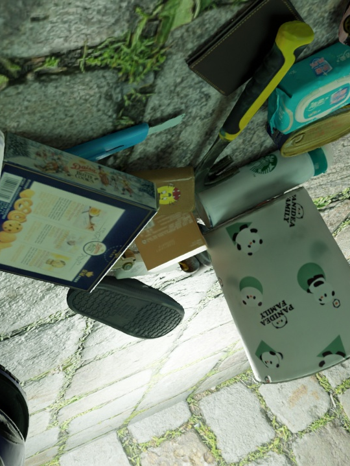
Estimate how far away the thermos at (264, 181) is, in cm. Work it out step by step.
Edges: (197, 211), (330, 146)
True size parallel to the image plane ~ 22.9 cm
Size in pixels = sqrt((330 - 197)**2 + (211 - 146)**2) = 148 px
Focal length ~ 590 px
Depth = focal length * true size / size in pixels = 590 * 22.9 / 148 = 91.3 cm
